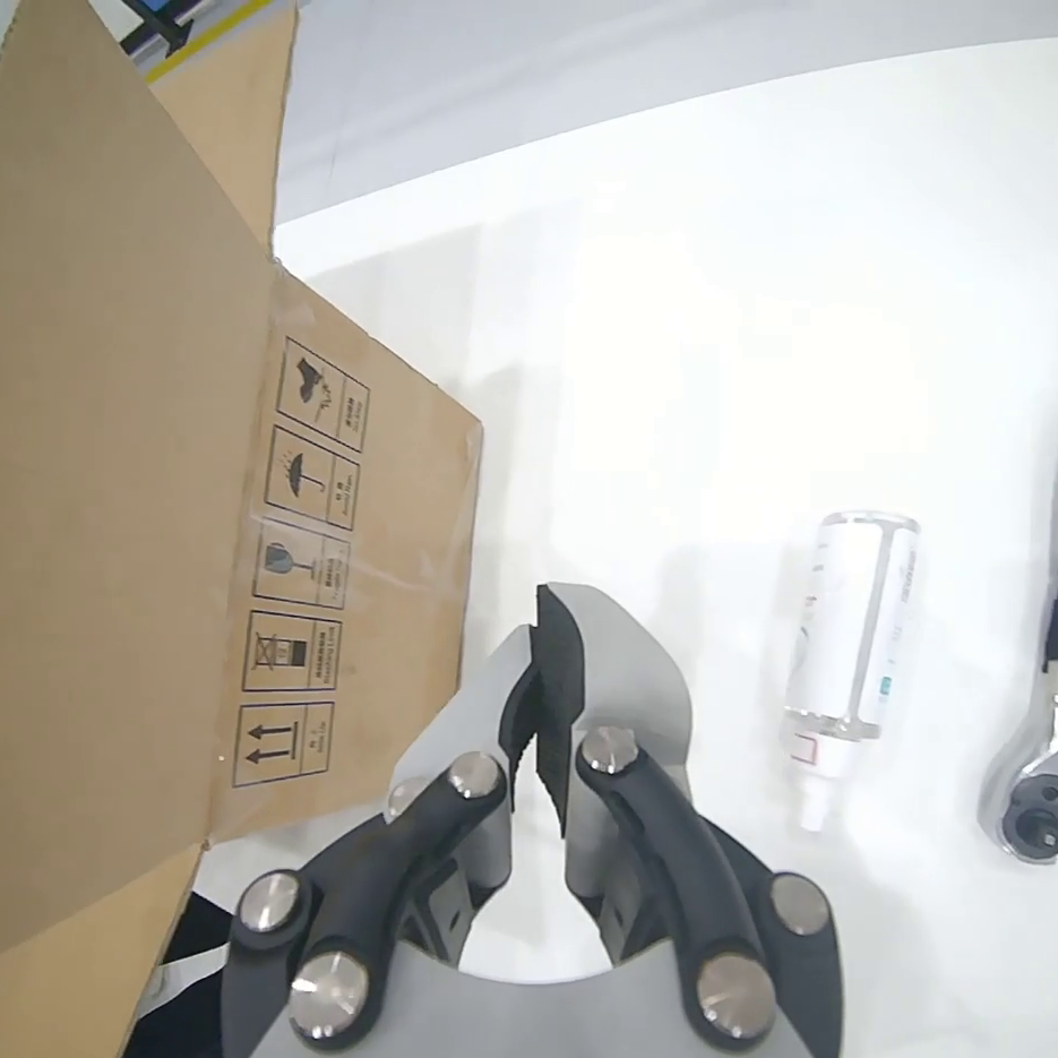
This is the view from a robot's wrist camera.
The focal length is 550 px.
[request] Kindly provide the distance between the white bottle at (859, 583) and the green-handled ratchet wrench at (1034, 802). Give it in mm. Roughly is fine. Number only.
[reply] 106
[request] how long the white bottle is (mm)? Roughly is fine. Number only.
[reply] 147
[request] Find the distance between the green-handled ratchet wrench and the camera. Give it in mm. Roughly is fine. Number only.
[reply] 203
